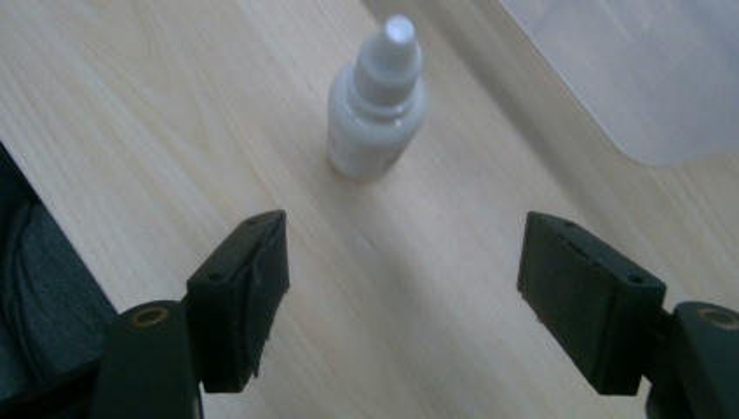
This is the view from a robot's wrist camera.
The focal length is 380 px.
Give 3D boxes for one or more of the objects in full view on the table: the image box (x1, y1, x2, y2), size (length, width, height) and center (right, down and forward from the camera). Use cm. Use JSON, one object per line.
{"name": "white dropper bottle", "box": [328, 16, 427, 180], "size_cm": [2.9, 2.6, 7.2], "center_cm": [0.2, -2.8, 12.6]}

